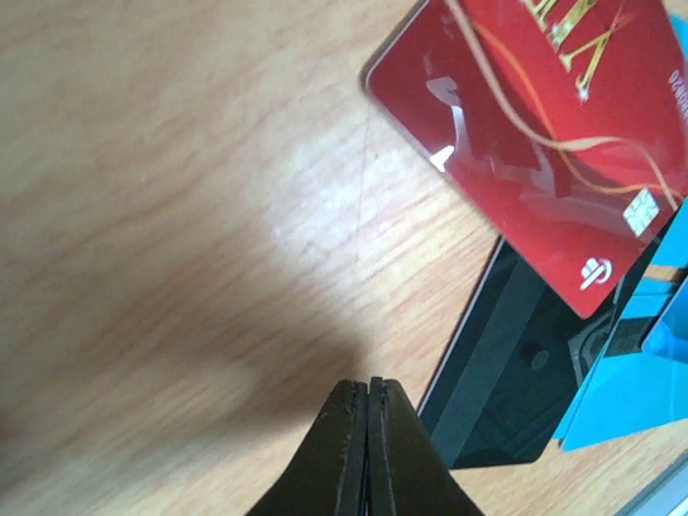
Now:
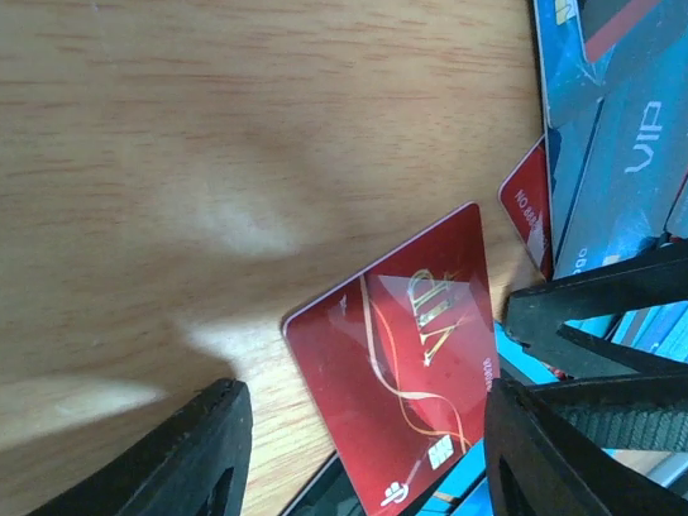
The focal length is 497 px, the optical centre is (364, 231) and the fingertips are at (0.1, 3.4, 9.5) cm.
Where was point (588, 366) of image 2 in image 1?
out of view
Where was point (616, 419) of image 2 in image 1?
out of view
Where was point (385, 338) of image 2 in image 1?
[513, 73]
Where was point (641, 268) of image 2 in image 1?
out of view
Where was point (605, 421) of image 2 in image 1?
out of view
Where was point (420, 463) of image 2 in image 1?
[617, 231]
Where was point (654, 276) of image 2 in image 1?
out of view
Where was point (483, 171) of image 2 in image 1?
out of view
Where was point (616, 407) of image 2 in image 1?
out of view
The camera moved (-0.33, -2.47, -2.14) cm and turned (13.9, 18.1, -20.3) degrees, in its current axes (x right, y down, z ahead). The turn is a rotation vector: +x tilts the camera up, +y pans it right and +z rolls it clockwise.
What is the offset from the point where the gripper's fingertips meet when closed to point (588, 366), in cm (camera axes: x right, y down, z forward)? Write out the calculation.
Same point in image 1: out of view, so can't triangulate
Estimated depth ≈ 13.8 cm
Right of the camera = (x − centre x) × depth ÷ focal length = (588 − 364) × 13.8 ÷ 497 = 6.2 cm
Down from the camera = (y − centre y) × depth ÷ focal length = (366 − 231) × 13.8 ÷ 497 = 3.7 cm
From the fingertips = (right, down, depth) − fingertips = (6.2, 3.7, 13.8) − (0.1, 3.4, 9.5) = (6.1, 0.3, 4.3) cm
Between the fingers? no
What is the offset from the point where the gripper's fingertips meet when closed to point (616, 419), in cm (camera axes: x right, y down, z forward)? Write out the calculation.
Same point in image 1: out of view, so can't triangulate
Estimated depth ≈ 8.8 cm
Right of the camera = (x − centre x) × depth ÷ focal length = (616 − 364) × 8.8 ÷ 497 = 4.5 cm
Down from the camera = (y − centre y) × depth ÷ focal length = (419 − 231) × 8.8 ÷ 497 = 3.3 cm
From the fingertips = (right, down, depth) − fingertips = (4.5, 3.3, 8.8) − (0.1, 3.4, 9.5) = (4.4, -0.1, -0.7) cm
Between the fingers? maybe
